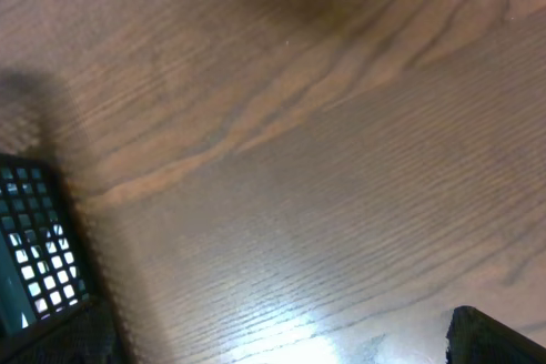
what sideways move puts the gripper in line with the dark perforated basket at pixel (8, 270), in cm? A rough figure will do. Positive means right.
=> -18
How far ahead along the tool axis is the dark perforated basket from the TCP, in cm? A rough figure will do.
=> 12
